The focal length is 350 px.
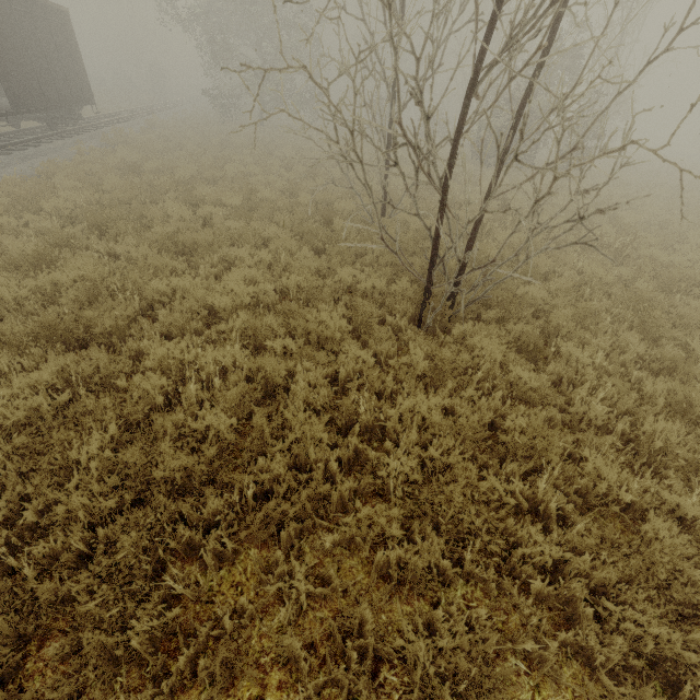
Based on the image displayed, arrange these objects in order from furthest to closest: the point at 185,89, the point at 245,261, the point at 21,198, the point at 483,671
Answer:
the point at 185,89 > the point at 21,198 > the point at 245,261 > the point at 483,671

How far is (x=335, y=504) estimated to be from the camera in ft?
10.7

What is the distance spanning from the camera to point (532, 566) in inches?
111

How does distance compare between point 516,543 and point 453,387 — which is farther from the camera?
point 453,387

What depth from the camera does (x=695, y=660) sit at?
2.21 meters

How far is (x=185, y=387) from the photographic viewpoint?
4.12 meters

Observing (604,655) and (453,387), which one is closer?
(604,655)

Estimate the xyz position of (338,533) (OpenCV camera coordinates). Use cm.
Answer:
(-10, 160, 305)

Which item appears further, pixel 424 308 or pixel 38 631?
pixel 424 308

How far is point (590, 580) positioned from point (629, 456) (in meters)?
1.54

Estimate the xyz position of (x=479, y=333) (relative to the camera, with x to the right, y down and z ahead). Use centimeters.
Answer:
(187, -24, 504)

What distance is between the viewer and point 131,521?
8.56 feet

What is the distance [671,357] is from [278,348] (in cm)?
587

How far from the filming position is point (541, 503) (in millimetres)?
3348

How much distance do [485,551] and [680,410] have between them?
327 centimetres

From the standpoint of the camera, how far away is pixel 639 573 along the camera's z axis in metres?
2.75

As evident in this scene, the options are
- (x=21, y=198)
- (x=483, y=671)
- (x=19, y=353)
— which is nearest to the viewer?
(x=483, y=671)

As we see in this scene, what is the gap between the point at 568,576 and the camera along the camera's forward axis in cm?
281

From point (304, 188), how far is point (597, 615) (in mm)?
13046

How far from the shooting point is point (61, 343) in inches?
185

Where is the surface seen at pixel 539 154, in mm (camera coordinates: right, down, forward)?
(13385, -13771, 24688)

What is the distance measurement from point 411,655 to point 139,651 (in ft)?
5.85
